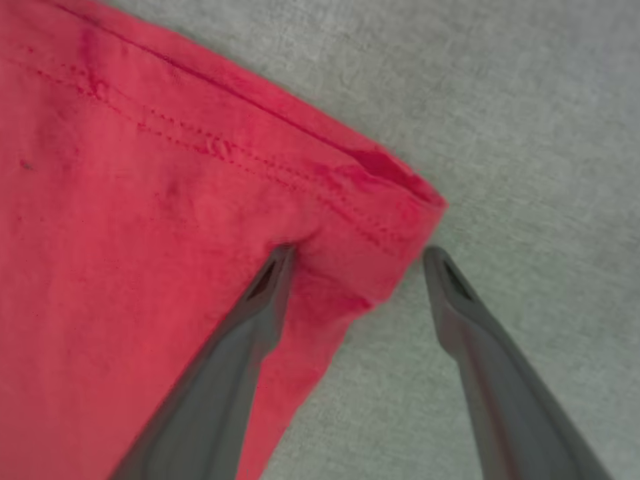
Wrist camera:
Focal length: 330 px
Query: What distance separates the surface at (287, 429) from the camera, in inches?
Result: 5.3 in
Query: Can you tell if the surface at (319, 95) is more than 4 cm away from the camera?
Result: yes
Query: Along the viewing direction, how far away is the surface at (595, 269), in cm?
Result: 11.1 cm
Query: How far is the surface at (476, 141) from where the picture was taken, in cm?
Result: 10.1 cm
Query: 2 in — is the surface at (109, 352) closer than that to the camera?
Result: no
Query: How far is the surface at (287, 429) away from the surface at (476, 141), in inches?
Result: 5.2 in
